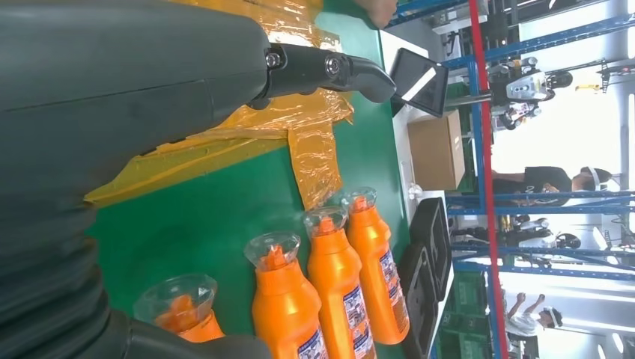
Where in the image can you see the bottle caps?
(273, 250)

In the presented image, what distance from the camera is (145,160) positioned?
0.302m
